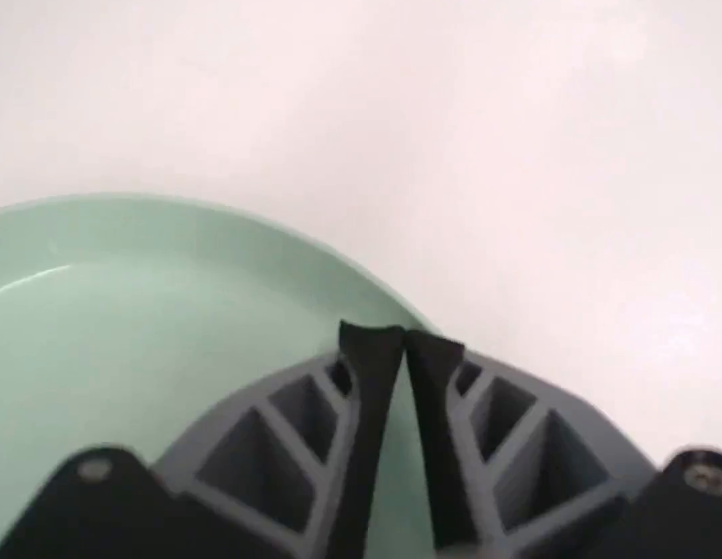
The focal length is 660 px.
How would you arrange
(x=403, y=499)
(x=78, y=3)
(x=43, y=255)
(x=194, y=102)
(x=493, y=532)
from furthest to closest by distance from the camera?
(x=78, y=3)
(x=194, y=102)
(x=43, y=255)
(x=403, y=499)
(x=493, y=532)

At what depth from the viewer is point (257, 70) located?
0.181m

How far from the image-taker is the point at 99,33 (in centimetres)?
19.2

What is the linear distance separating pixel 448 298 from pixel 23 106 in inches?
5.26

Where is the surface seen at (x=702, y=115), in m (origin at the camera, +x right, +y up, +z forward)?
(0.093, 0.043, 0.165)

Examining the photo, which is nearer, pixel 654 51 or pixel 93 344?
pixel 93 344

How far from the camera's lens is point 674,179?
15.7 cm

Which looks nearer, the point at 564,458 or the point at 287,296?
the point at 564,458

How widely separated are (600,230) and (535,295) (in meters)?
0.024

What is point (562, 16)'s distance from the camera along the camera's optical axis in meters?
0.183

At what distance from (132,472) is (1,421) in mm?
83

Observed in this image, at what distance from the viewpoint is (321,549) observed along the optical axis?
71mm

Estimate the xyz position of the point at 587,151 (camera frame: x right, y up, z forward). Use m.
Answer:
(0.059, 0.032, 0.163)

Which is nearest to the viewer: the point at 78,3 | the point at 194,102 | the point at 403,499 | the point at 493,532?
the point at 493,532

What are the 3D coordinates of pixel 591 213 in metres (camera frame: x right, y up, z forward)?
(0.056, 0.015, 0.155)

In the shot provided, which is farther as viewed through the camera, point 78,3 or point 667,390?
point 78,3

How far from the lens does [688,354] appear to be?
5.48 inches

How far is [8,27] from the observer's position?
0.647 ft

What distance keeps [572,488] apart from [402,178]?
9.5 centimetres

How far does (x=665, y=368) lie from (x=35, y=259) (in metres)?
0.147

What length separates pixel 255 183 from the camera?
0.544ft

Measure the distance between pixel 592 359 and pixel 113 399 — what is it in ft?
0.342

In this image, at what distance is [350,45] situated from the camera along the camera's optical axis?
0.183 metres
